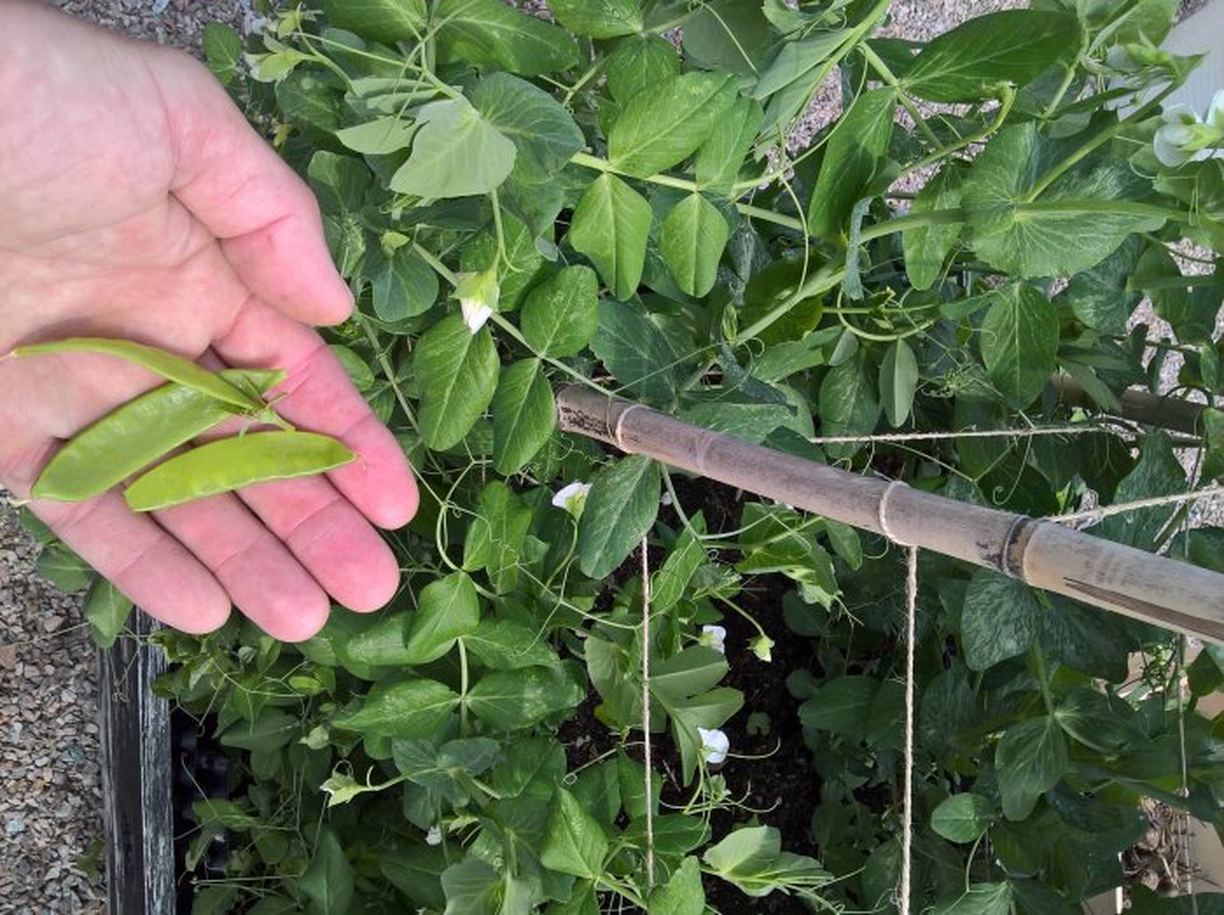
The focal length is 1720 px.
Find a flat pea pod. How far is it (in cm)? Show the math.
Pixel: (140, 436)
Edge pixels: (30, 494), (282, 371)
Apparent span = √((282 − 30)² + (494 − 371)²) = 280 px
Real span ≈ 7.2 cm
Distance from the camera = focal length × real span / apparent span = 1720 × 7.2 / 280 = 44.2 cm
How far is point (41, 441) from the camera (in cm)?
44.8
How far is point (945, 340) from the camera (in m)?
0.519
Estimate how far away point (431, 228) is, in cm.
42.7
